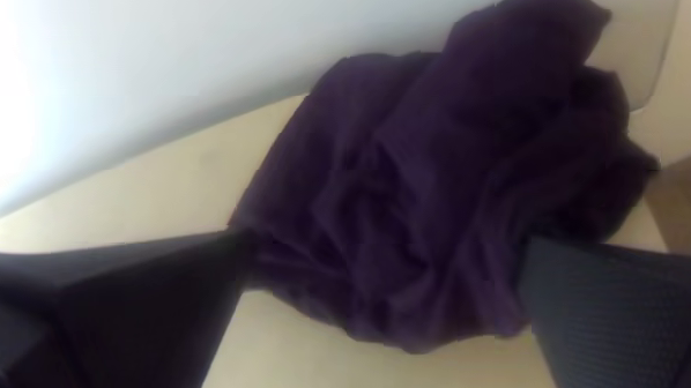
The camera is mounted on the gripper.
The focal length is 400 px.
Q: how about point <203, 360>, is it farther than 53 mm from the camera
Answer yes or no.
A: Yes
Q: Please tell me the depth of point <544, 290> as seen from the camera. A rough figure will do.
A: Approx. 85 mm
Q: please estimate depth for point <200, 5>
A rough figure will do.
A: Approx. 371 mm
